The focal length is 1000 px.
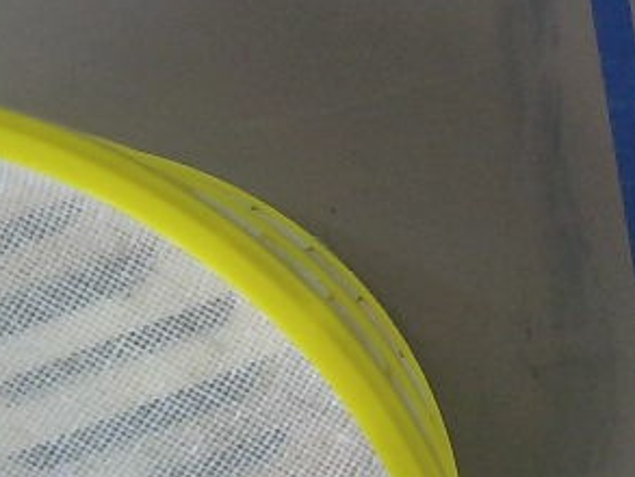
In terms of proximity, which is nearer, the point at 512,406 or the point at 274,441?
the point at 274,441

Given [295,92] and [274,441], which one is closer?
[274,441]

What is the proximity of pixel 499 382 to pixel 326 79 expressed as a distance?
0.310ft

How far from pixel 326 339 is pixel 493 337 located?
13.2cm

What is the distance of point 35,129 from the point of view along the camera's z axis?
6.40 inches

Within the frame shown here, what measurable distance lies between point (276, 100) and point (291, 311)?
134mm

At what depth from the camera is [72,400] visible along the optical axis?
0.635 feet

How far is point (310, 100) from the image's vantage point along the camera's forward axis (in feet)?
0.898

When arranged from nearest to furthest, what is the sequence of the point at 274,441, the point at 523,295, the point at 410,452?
the point at 410,452
the point at 274,441
the point at 523,295

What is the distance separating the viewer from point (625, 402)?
0.874ft

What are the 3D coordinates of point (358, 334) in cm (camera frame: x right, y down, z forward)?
(0.6, 1.5, 15.6)

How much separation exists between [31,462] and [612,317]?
0.154 metres

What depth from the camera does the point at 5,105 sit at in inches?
11.16

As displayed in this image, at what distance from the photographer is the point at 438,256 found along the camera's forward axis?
0.271 meters

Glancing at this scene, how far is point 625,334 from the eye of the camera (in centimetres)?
26.6

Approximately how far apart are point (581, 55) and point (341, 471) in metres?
0.137

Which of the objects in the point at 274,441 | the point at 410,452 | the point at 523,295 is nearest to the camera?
the point at 410,452

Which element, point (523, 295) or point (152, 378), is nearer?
point (152, 378)

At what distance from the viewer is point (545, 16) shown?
26.5 cm

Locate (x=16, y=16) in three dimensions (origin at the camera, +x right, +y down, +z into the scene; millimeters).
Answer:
(-80, -59, 282)

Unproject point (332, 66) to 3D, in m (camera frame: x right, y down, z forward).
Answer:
(0.004, -0.046, 0.273)

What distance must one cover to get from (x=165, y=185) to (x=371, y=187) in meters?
0.119

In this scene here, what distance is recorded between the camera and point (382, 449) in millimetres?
147
